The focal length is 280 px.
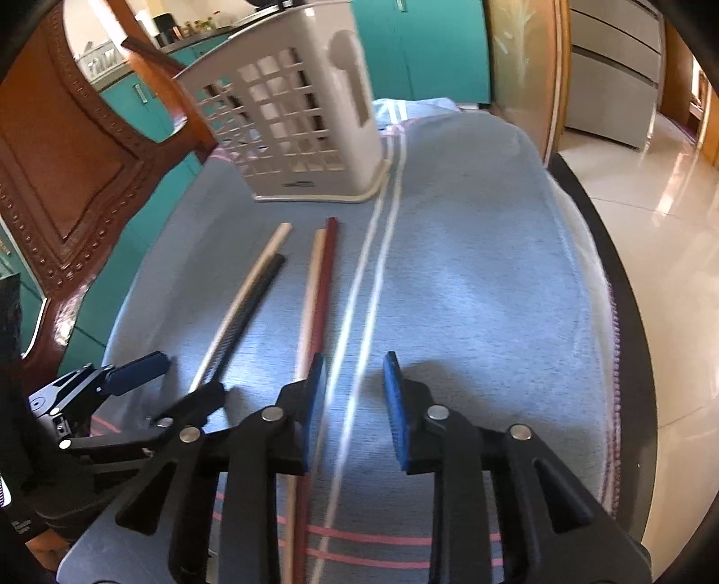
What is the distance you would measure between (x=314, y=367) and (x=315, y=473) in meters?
0.058

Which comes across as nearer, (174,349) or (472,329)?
(472,329)

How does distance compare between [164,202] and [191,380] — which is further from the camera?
[164,202]

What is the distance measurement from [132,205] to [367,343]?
27.7 cm

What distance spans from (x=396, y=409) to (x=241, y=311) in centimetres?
13.3

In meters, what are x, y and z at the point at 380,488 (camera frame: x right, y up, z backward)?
(0.012, -0.089, -0.103)

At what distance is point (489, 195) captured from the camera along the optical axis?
0.173m

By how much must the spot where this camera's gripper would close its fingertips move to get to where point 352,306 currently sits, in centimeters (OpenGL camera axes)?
(-0.3, 2.8, -3.3)

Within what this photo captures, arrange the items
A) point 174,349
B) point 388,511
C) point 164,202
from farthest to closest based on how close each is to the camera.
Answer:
point 164,202, point 174,349, point 388,511

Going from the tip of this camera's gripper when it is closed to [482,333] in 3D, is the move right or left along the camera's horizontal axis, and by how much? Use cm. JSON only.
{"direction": "right", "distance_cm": 6.3}

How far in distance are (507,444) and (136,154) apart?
0.378 meters

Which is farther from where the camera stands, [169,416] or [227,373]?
[227,373]

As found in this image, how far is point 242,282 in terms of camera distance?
0.649ft

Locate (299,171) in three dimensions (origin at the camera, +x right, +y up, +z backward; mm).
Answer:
(-46, 99, -210)

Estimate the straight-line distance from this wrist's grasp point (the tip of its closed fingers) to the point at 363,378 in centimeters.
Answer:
1.0

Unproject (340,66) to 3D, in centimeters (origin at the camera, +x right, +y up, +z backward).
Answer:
(-1.0, 14.5, -13.4)

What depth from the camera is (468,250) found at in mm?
158

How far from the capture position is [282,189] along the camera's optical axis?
0.777 ft

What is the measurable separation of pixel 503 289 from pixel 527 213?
0.066 meters

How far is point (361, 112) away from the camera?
17.5cm

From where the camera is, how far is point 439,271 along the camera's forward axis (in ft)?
0.515

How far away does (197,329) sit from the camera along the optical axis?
183 millimetres

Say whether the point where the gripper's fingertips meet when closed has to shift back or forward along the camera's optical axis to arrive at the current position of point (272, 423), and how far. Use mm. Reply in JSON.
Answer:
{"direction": "back", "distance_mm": 57}

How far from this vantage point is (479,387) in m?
0.115

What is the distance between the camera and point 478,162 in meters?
0.188

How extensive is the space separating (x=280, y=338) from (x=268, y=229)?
10.9 centimetres

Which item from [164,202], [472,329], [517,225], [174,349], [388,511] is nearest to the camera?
[388,511]
